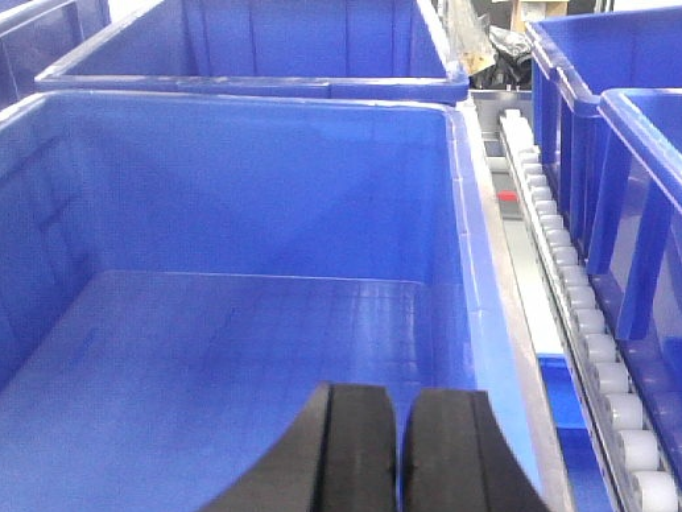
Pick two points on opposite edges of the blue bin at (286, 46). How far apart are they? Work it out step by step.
Actual span ≈ 34.5 cm
Opposite edges: (93, 39), (449, 52)
Span in pixels = sqrt((449 - 93)^2 + (52 - 39)^2) = 356 px
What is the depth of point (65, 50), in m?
0.841
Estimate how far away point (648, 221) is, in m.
0.445
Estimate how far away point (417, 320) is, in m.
0.530
